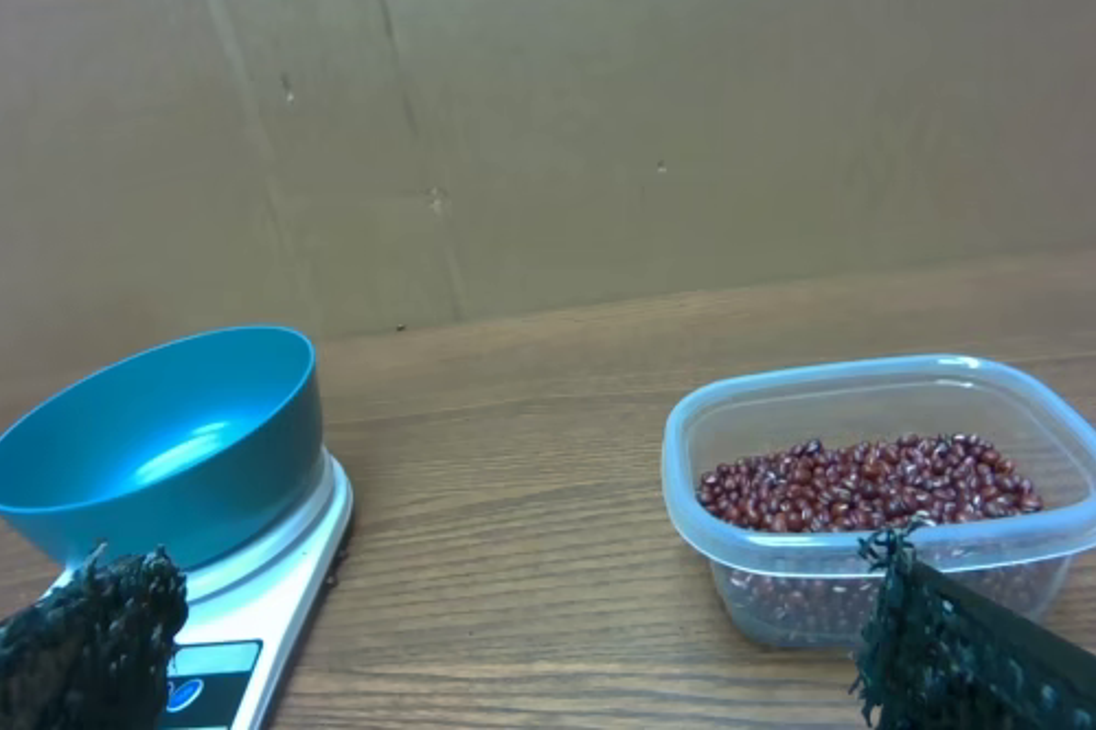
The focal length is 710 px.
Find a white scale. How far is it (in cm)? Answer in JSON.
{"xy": [259, 588], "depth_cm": 34.4}
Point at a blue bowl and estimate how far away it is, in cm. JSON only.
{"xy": [141, 454], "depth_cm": 42.4}
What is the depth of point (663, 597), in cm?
32.3
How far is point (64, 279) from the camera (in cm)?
68.6
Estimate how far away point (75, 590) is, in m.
0.08
